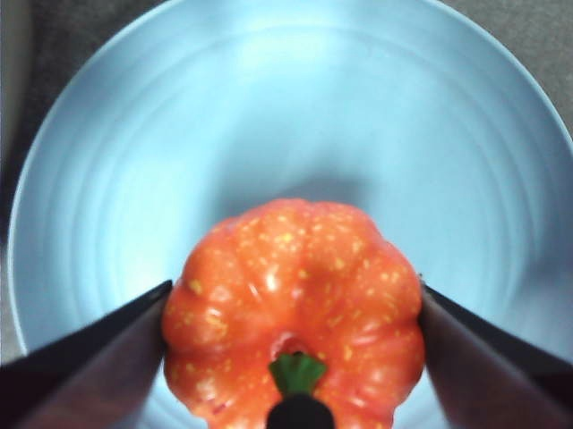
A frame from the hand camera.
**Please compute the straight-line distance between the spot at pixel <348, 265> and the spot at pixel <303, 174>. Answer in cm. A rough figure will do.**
Just about 6 cm.

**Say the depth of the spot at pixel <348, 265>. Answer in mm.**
Looks like 108 mm.

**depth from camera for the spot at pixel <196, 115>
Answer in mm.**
Close to 160 mm.

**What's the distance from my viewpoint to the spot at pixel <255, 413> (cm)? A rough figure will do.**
The camera is 10 cm from the spot at pixel <255, 413>.

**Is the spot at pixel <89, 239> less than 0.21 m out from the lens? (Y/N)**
Y.

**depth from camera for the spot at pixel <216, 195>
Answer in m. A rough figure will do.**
Close to 0.16 m.

